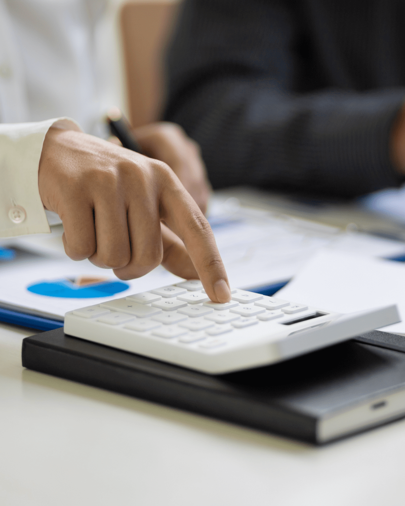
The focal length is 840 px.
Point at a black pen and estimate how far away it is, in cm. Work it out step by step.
Location: (122, 129)
Edge pixels: (109, 110), (137, 152)
Size in the image = √((137 - 109)² + (152 - 110)²) = 50 px
Actual size ≈ 3.6 cm
Depth = focal length · actual size / size in the image = 840 · 3.6 / 50 = 60.5 cm
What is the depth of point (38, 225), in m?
0.422
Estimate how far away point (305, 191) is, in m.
0.828
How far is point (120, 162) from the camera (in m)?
0.381
